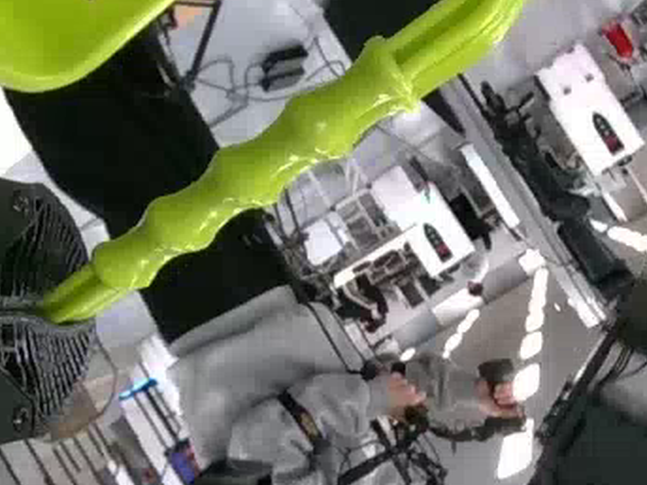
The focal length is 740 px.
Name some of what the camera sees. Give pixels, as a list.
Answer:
- handle (280, 155)

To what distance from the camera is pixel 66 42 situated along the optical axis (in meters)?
0.385

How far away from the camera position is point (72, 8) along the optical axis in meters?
0.392

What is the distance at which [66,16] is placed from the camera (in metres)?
0.391

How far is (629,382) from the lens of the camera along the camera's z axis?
0.299 meters

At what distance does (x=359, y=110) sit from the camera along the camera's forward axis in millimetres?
165
